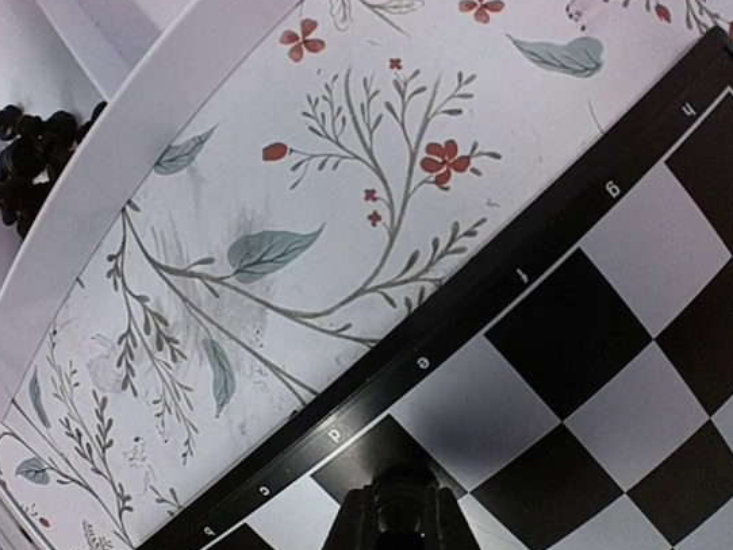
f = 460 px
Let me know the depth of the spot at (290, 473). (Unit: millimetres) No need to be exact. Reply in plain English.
About 123 mm from the camera.
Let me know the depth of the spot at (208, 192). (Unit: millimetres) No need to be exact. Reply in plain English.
About 138 mm from the camera.
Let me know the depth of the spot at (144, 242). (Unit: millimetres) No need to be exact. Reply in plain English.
About 145 mm from the camera.
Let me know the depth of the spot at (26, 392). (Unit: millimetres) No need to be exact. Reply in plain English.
About 168 mm from the camera.
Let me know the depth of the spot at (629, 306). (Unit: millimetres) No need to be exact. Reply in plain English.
About 100 mm from the camera.
